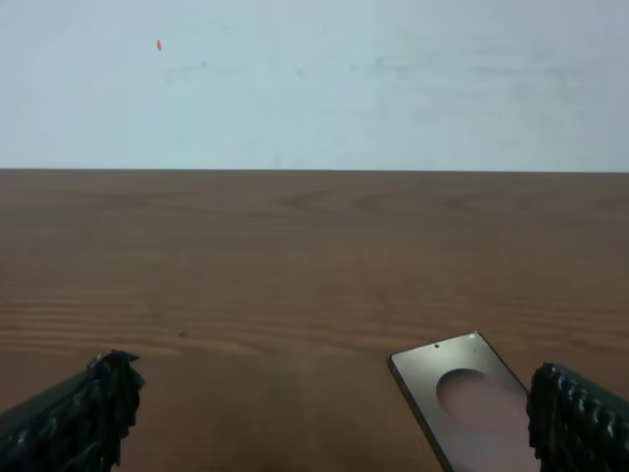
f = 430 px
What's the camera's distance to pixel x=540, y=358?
Around 31.1 cm
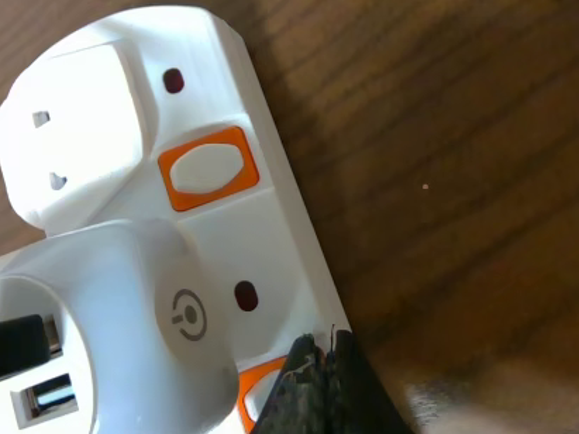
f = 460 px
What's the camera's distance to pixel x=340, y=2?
Around 12.1 cm
